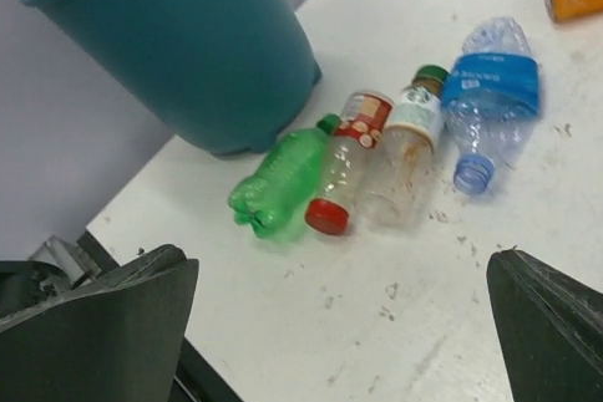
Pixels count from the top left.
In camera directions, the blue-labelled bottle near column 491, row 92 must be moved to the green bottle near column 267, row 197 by 206 millimetres to the left, 95 millimetres down and 27 millimetres forward.
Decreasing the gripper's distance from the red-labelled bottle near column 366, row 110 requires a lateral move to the right.
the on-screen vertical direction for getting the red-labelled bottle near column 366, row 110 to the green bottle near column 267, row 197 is down
